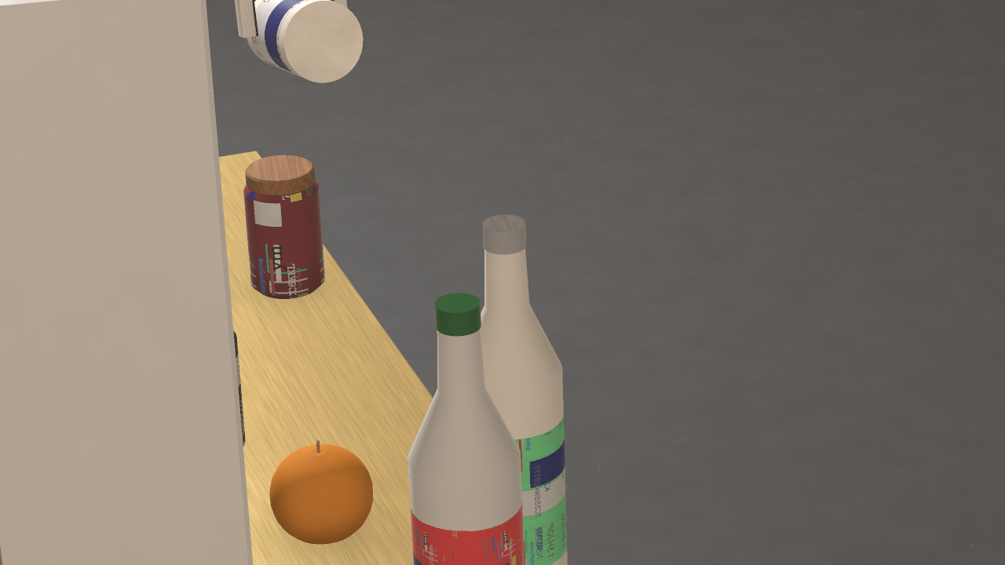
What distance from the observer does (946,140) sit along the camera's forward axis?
4322 mm

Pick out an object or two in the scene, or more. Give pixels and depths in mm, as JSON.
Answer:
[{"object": "bottle", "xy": [464, 457], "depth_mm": 1816}]

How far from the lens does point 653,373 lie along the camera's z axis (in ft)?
11.958

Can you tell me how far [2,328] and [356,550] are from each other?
38.4cm

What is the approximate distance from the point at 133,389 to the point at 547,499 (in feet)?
1.021

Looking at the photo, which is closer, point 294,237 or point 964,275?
point 294,237

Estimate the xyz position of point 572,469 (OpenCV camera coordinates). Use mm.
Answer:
(87, 233, 3418)

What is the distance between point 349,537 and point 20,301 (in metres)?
0.394

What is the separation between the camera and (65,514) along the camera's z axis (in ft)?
6.276

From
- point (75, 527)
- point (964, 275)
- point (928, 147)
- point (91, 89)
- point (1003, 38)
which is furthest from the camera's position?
point (1003, 38)

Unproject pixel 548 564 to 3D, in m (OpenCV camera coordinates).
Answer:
(0.033, 0.205, 1.998)

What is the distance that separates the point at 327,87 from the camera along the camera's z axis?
4615 millimetres

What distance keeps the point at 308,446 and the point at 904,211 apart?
212.8 centimetres

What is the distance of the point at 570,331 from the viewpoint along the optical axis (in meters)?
3.763

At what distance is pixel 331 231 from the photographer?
4086mm

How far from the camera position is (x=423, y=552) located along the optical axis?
6.090ft

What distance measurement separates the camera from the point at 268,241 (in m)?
2.477

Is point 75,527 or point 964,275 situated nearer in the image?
point 75,527
